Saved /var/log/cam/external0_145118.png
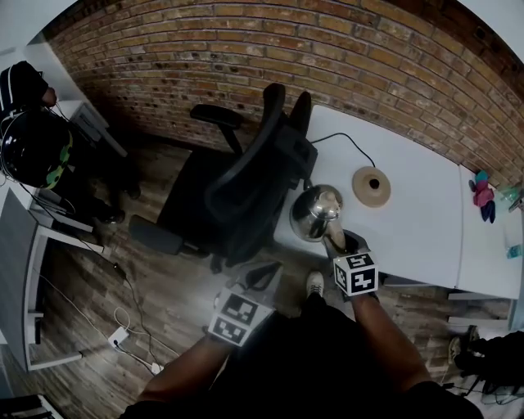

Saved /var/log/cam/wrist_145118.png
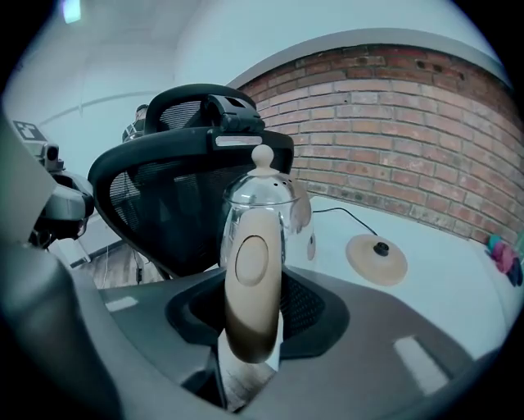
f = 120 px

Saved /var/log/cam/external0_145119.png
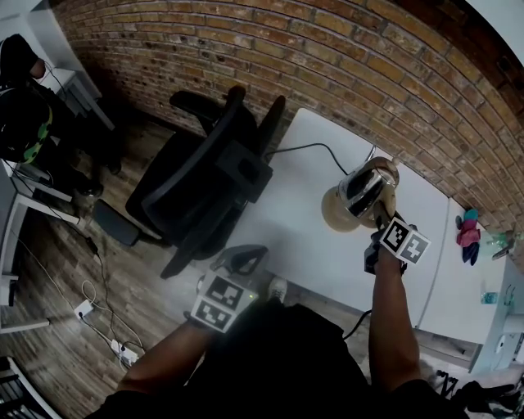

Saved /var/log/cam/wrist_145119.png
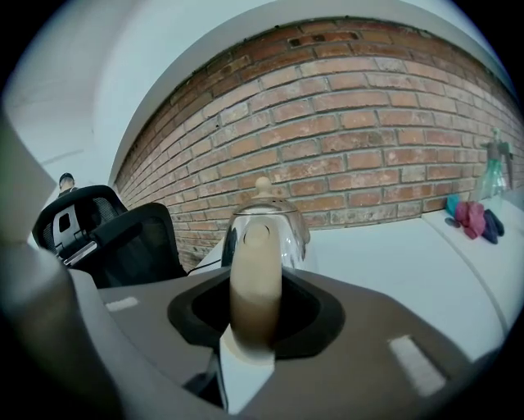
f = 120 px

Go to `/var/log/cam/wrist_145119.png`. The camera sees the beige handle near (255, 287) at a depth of 7.7 centimeters.
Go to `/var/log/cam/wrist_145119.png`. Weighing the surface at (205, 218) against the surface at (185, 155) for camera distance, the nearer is the surface at (185, 155).
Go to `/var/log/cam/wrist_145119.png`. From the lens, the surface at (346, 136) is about 28.8 centimeters away.
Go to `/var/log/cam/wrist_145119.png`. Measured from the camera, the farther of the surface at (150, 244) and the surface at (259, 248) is the surface at (150, 244).
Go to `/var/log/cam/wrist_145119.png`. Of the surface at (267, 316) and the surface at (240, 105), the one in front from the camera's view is the surface at (267, 316).
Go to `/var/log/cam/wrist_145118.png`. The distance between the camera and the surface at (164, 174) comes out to 16.8 centimeters.
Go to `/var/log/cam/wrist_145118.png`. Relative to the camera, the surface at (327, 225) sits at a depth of 36.4 centimeters.
